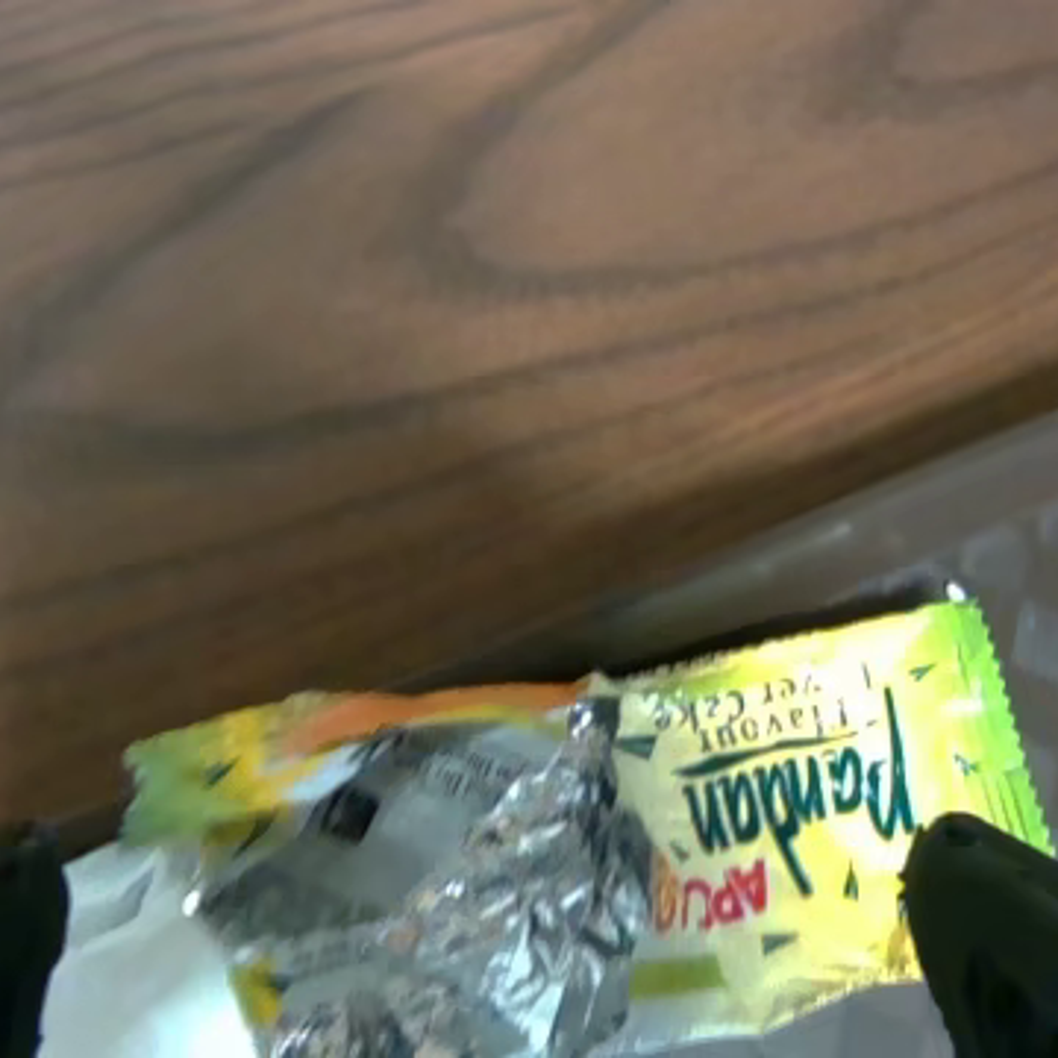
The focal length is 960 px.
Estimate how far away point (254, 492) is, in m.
0.17
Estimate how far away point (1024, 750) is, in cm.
16.3
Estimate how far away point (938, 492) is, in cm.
17.4
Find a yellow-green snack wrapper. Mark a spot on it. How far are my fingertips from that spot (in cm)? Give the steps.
Where the fingertips would meet: at (479, 867), depth ≈ 9.5 cm
Yellow-green snack wrapper: at (806, 739), depth ≈ 15.6 cm
Forward = object depth - fingertip depth = 15.6 - 9.5 = 6.1 cm
Right of the fingertips ≈ 5.3 cm
Down from the fingertips ≈ 0.1 cm
Straight-line distance = √(forward² + right² + down²) = √(6.1² + 5.3² + 0.1²) = 8.1 cm
